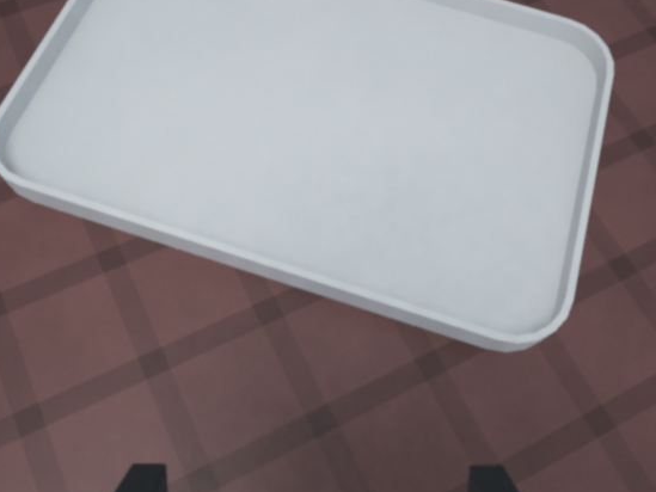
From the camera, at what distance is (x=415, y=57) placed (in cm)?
28.3

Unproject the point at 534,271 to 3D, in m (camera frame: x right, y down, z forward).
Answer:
(0.081, 0.010, 0.245)

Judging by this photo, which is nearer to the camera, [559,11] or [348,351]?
[348,351]

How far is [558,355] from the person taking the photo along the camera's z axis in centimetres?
23.5

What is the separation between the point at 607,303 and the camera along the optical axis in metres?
0.24

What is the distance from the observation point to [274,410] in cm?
22.1

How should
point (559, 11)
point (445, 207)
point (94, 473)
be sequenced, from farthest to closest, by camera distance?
point (559, 11) > point (445, 207) > point (94, 473)

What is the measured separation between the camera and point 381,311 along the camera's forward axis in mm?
234

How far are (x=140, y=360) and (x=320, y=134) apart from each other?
116 millimetres

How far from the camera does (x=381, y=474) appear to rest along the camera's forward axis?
214 mm

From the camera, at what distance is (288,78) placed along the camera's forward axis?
0.902ft

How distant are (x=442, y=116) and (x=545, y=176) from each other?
0.164 ft

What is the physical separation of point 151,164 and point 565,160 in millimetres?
172

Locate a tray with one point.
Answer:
[326,137]

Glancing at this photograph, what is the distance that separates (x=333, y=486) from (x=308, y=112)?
0.15 meters

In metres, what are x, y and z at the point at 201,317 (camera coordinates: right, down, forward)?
(-0.047, 0.026, 0.233)

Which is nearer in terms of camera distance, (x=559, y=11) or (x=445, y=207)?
(x=445, y=207)

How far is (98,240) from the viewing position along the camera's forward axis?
9.57 inches
